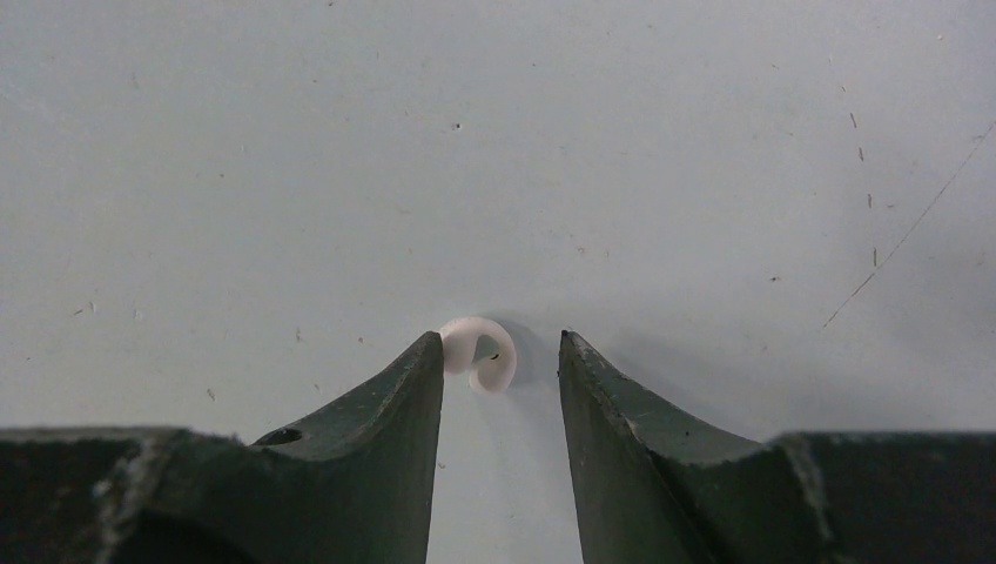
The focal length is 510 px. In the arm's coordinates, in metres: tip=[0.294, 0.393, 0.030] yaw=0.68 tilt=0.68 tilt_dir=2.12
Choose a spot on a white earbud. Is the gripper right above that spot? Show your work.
White earbud: pixel (492, 373)
Where the gripper would land: (495, 326)
Offset right in the picture ≈ -0.001 m
Offset up in the picture ≈ -0.017 m
Picture right, in the arm's axes = (cos(yaw), sin(yaw)) = (cos(0.68), sin(0.68)) = (0.778, 0.629)
Picture up, in the arm's axes = (-sin(yaw), cos(yaw)) = (-0.629, 0.778)
Move = offset right × picture right + offset up × picture up = -0.001 × (0.778, 0.629) + (-0.017) × (-0.629, 0.778) = (0.010, -0.014) m
Goal = tip + move = (0.294, 0.393) + (0.010, -0.014) = (0.304, 0.379) m
Length of the move = √(0.010² + (-0.014)²) = 0.017 m
Lined up (within 0.02 m)? 0.017 < 0.02, so yes
